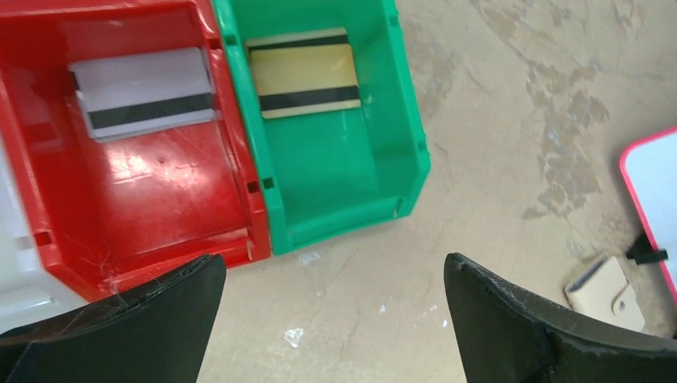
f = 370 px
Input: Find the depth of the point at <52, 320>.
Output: 0.081 m
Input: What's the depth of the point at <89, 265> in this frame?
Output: 0.234 m
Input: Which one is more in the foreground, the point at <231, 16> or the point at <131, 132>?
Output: the point at <231, 16>
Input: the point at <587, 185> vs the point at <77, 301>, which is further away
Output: the point at <587, 185>
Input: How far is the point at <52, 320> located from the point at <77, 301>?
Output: 0.228 m
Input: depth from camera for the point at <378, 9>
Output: 0.258 m
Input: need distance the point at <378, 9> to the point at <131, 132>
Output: 0.201 m
